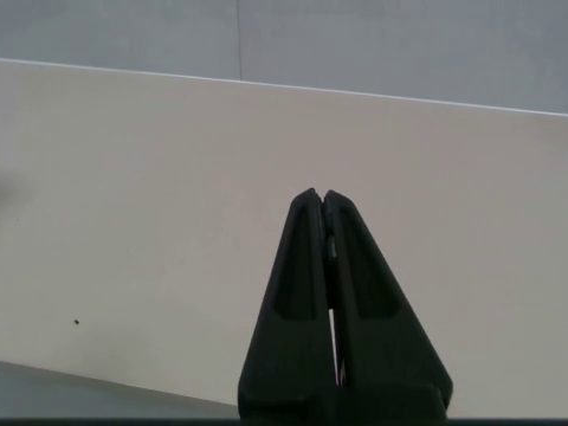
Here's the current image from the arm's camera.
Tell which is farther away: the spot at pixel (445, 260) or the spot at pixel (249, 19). the spot at pixel (249, 19)
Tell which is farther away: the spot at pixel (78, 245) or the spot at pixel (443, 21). the spot at pixel (443, 21)
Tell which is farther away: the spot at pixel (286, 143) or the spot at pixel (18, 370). the spot at pixel (286, 143)
